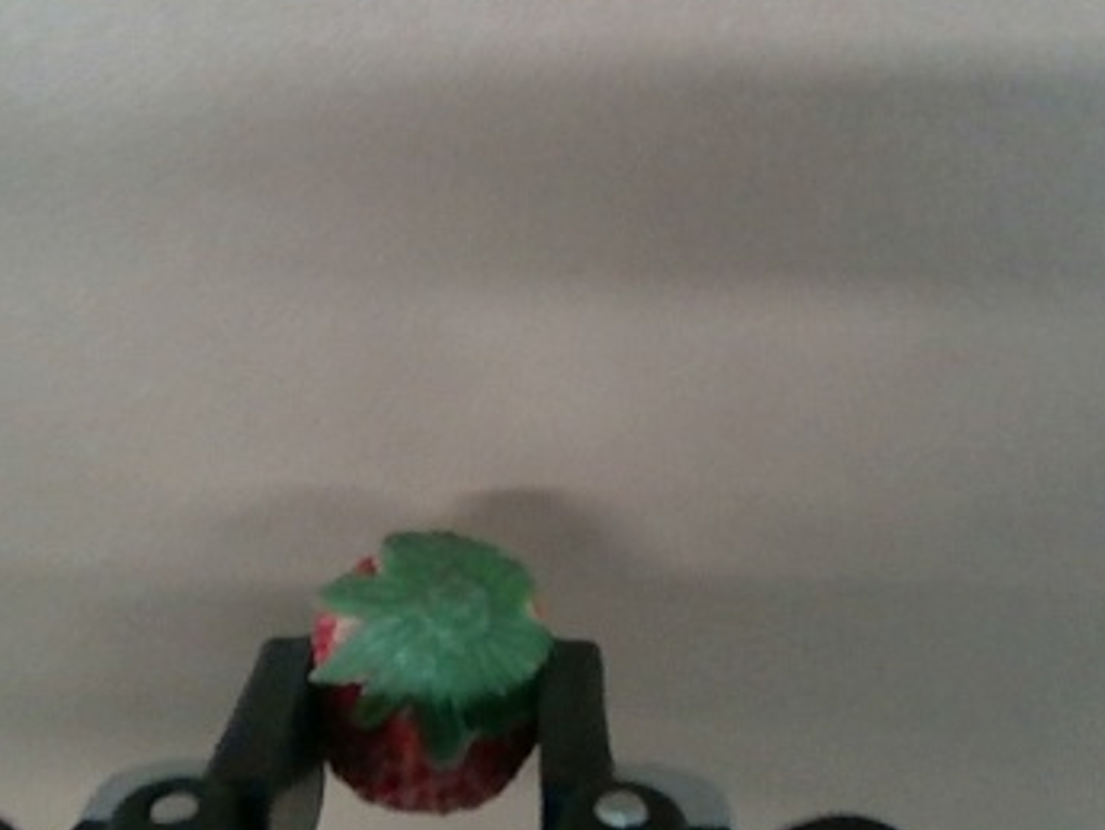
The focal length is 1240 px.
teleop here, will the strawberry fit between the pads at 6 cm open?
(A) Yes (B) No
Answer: (A)
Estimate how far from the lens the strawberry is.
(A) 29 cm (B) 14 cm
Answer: (B)
